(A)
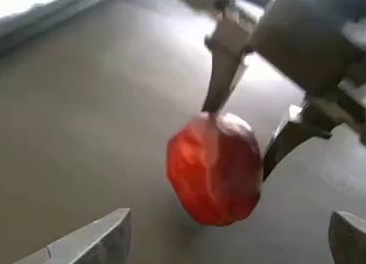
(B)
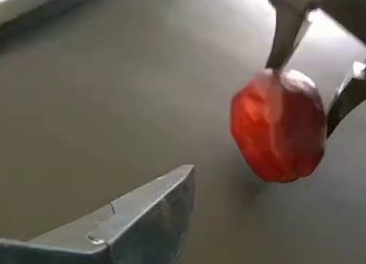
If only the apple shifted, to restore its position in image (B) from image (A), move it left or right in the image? right
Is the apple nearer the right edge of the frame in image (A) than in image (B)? no
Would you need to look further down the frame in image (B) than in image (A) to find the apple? no
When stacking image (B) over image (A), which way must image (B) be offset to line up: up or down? down
